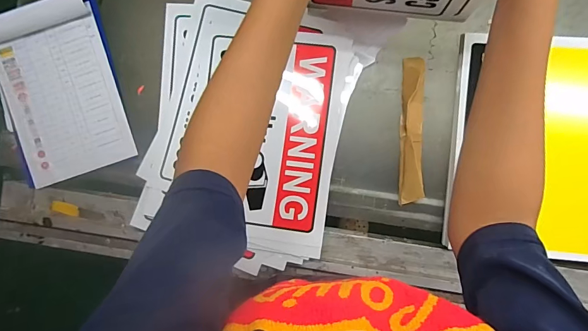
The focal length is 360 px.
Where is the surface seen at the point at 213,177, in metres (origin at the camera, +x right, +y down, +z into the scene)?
(-0.070, 0.011, 0.318)

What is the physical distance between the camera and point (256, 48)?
311mm

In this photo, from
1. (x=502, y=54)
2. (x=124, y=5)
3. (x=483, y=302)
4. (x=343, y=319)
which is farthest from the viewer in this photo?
(x=124, y=5)

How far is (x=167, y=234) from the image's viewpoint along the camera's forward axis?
0.909 ft

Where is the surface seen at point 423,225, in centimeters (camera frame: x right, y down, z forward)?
(22.0, 10.1, 60.4)

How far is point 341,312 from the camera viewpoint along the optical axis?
0.26m

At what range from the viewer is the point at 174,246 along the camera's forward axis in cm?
27.0

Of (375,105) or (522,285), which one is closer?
(522,285)

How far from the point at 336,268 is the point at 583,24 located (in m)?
0.58

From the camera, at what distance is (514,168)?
1.098ft

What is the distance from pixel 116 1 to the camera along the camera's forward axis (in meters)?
0.68

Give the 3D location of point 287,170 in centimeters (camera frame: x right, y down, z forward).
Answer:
(-1.0, 0.9, 60.5)

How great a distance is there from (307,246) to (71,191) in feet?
1.55

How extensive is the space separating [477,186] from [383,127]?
0.28m

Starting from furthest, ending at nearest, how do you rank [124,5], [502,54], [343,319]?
[124,5] → [502,54] → [343,319]

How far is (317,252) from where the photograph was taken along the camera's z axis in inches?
22.76

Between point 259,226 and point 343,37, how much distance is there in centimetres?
34.9

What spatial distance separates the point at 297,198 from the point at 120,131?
356mm

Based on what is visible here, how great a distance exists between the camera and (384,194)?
2.048 feet

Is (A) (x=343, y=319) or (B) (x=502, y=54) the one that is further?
(B) (x=502, y=54)

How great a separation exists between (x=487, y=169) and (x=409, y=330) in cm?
17.6

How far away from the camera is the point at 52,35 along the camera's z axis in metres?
0.68
